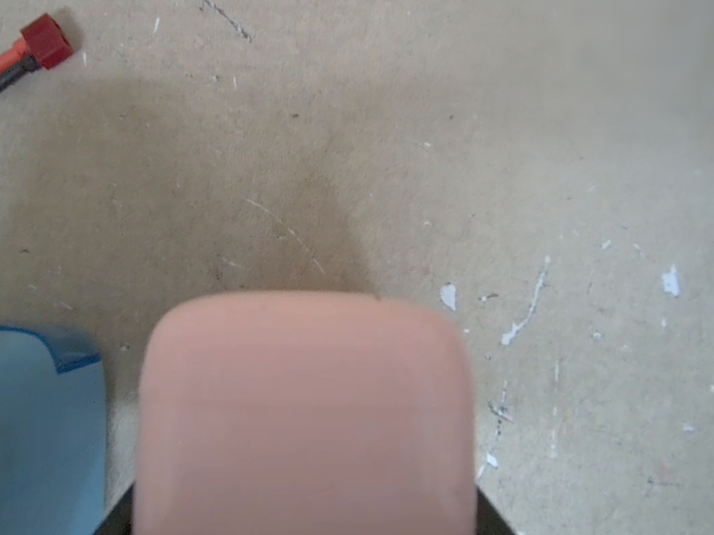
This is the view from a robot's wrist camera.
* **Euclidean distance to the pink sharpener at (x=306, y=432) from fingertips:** 4 cm
